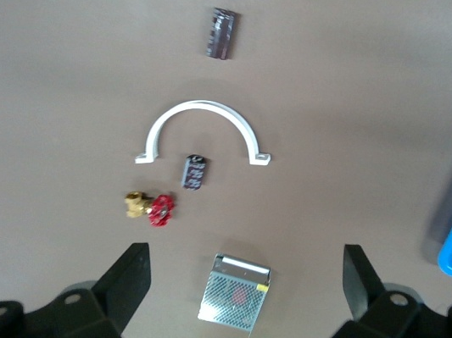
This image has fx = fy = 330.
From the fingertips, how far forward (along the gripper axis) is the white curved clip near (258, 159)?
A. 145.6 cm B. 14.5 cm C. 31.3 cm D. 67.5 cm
C

